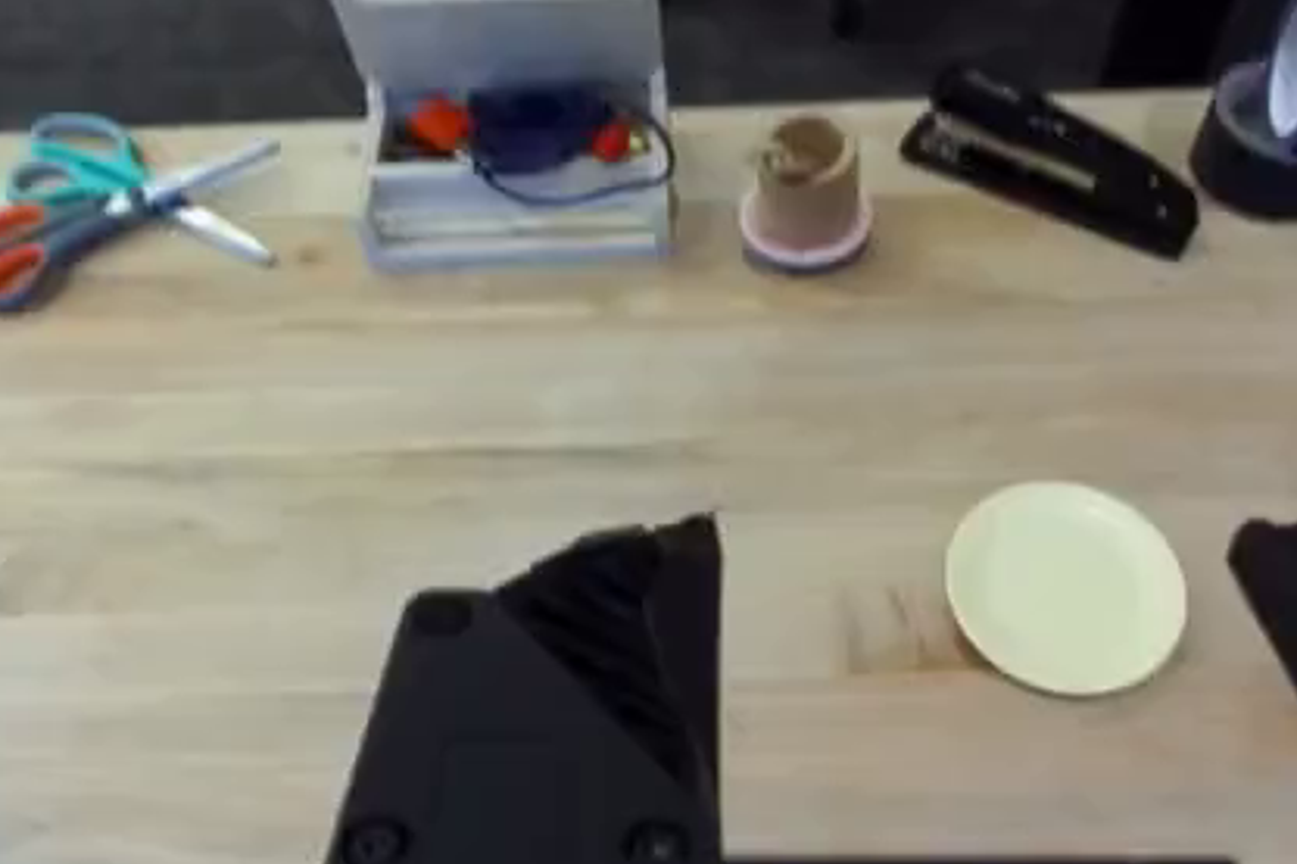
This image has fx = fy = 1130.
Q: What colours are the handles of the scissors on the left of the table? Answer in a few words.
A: Teal and orange
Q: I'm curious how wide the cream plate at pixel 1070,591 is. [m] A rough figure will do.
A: 0.12m
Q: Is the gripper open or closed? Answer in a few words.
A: It's open
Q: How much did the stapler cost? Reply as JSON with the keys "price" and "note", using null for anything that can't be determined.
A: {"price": null, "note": "The photo doesn't show what the stapler cost."}
